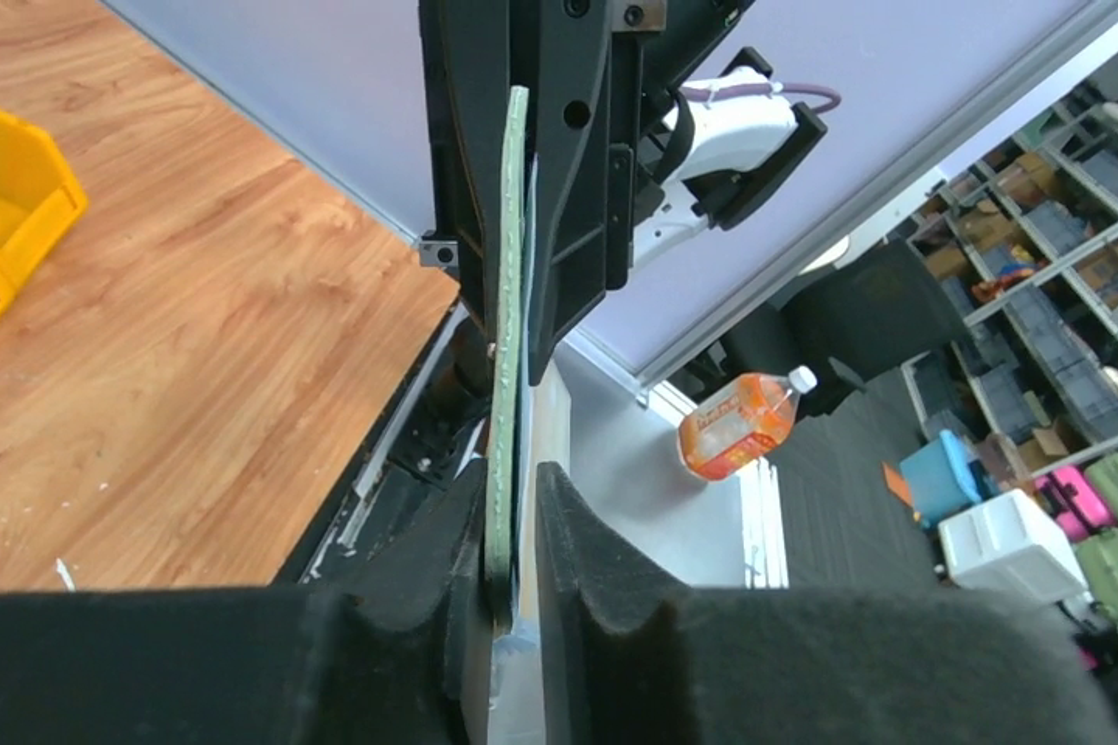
The length of the orange bottle is what?

I'd say 0.21 metres.

Tell me the distance from the viewpoint to the orange bottle.

Close to 0.88 metres.

Check whether the width of the orange bottle is under 0.2 metres.

Yep

